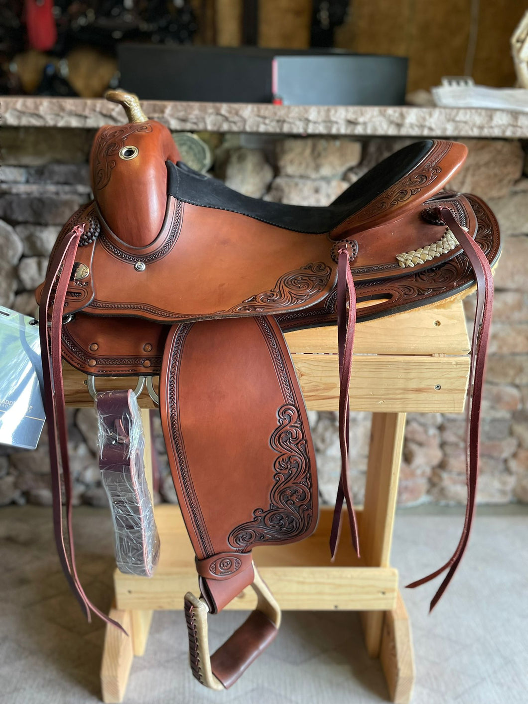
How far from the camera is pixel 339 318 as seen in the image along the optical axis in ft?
2.42

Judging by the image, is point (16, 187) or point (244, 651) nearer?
point (244, 651)

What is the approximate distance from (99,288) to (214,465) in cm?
30

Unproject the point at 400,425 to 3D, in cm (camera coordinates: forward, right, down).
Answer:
(105, 26, 14)

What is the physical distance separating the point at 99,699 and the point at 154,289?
874mm

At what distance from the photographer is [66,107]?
123 centimetres

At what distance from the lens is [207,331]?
0.81 m

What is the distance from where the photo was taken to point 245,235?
0.86 metres

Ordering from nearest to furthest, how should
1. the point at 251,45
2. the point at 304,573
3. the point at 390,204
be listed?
the point at 390,204, the point at 304,573, the point at 251,45

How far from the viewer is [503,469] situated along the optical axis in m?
1.75

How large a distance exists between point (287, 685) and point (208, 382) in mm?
763

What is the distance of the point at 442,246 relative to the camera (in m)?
0.81

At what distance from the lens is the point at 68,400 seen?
0.89m

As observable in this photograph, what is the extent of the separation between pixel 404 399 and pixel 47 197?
1096mm

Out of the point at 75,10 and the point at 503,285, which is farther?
the point at 75,10

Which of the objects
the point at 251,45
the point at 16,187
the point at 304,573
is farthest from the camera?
the point at 251,45

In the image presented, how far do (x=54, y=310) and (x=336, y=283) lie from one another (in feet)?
1.28

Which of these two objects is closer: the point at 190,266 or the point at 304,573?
the point at 190,266

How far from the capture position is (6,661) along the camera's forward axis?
1193 millimetres

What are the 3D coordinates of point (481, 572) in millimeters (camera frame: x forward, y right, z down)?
(1498, 590, 597)

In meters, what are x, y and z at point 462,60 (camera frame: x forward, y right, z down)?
(1.92, 0.69, -1.01)

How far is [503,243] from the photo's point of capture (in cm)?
155

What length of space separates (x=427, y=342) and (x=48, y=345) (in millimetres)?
568
